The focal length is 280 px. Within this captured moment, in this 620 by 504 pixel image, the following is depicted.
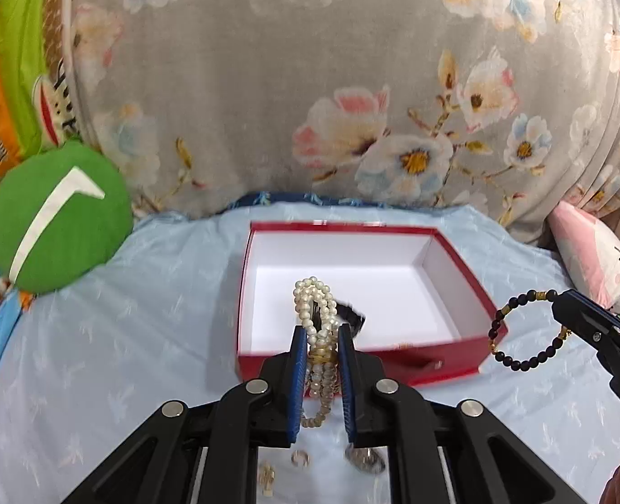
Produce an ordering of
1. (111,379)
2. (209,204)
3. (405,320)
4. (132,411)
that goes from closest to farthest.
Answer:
(132,411)
(111,379)
(405,320)
(209,204)

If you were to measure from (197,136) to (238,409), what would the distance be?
0.52 m

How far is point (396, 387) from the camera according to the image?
0.07 m

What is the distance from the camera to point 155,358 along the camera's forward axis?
0.31m

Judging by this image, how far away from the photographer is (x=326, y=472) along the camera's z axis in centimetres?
22.0

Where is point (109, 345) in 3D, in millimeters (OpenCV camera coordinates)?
(-294, 132, 312)

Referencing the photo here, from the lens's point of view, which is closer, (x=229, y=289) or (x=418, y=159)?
(x=229, y=289)

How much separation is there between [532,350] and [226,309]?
522 millimetres

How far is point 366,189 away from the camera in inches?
23.67

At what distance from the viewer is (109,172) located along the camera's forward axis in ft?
1.57

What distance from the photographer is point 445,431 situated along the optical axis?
0.06 m

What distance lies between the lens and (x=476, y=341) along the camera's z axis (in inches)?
10.69

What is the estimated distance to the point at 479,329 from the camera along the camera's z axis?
0.34m

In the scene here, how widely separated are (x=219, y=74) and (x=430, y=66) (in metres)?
0.38

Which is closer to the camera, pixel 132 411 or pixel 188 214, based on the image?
pixel 132 411

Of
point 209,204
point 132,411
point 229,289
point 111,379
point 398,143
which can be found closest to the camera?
point 132,411

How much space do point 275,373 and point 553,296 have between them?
16.3 centimetres

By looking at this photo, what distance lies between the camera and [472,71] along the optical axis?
390 mm

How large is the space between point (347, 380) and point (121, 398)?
13.03 inches

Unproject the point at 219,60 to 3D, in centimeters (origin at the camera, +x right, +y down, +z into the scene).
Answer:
(-15.5, -32.3, 37.1)

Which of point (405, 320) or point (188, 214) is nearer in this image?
point (405, 320)

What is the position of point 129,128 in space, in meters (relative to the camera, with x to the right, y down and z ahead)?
(-0.362, -0.248, 0.432)
